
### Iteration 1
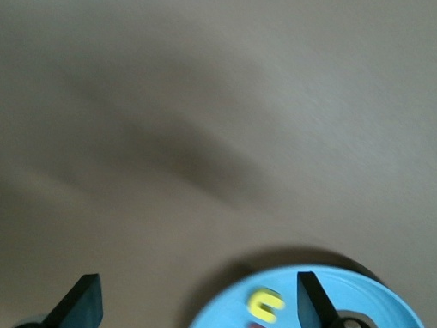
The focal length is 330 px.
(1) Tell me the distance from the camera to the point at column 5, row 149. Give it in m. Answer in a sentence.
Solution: I'd say 0.251 meters.

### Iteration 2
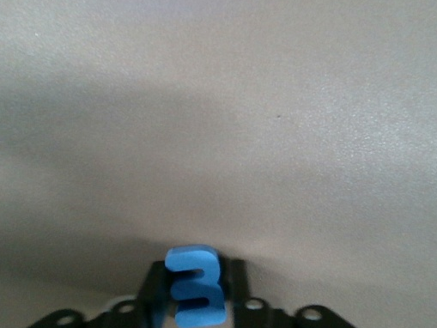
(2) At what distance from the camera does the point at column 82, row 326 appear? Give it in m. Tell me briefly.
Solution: Looks like 0.111 meters.
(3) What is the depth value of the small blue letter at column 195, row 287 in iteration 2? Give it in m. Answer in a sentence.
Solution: I'd estimate 0.152 meters.
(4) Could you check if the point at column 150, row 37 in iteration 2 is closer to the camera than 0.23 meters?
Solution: yes
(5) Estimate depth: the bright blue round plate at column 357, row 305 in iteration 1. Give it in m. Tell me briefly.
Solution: Estimated at 0.263 meters.
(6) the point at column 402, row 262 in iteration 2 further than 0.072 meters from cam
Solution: yes
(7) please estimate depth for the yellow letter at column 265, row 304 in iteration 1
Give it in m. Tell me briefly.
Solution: Roughly 0.268 meters from the viewpoint.
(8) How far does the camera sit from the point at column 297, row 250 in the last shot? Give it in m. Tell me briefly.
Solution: 0.157 meters from the camera.
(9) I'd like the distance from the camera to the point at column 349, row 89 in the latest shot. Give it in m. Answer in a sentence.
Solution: It's roughly 0.147 meters from the lens.
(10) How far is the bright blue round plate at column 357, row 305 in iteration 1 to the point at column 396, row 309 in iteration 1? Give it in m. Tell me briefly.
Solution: Close to 0.028 meters.
